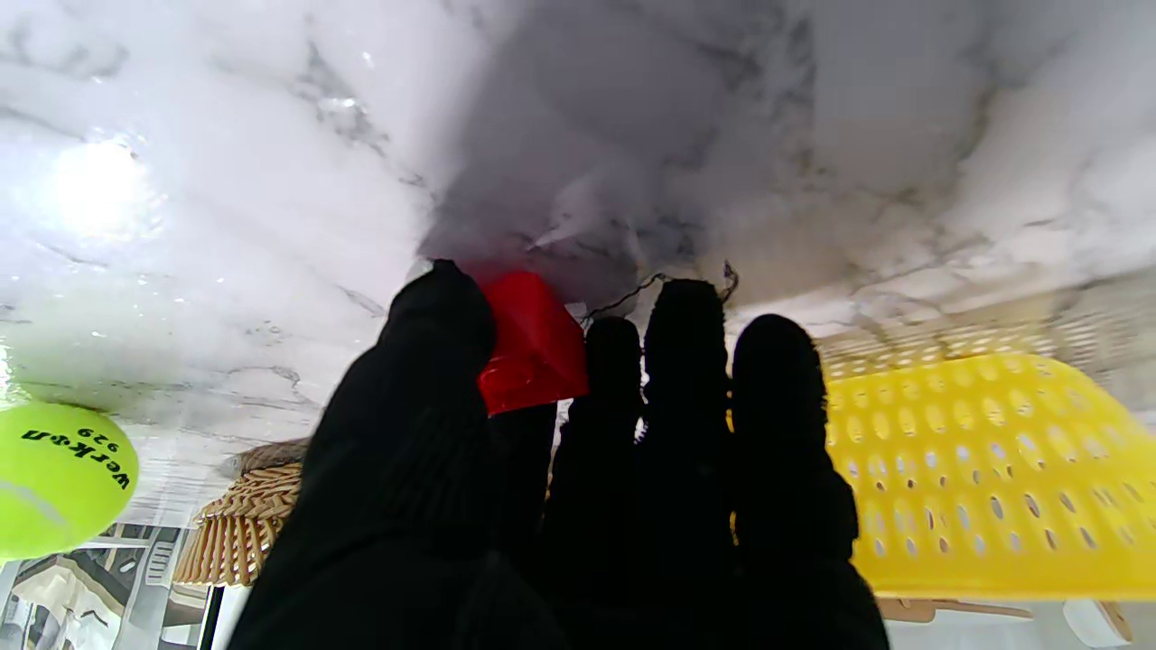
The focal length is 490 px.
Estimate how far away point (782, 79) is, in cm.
7.1
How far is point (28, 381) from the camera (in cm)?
18.9
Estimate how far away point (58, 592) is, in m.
1.89
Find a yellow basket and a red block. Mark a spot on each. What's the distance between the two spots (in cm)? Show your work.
Yellow basket: at (993, 457), depth: about 12.2 cm
Red block: at (536, 371), depth: about 11.4 cm
Difference in the image plane: about 11.6 cm
Depth difference = 12.2 - 11.4 = 0.8 cm
Total distance = sqrt(difference in the image plane^2 + depth difference^2) = sqrt(11.6^2 + 0.8^2) = 11.6 cm
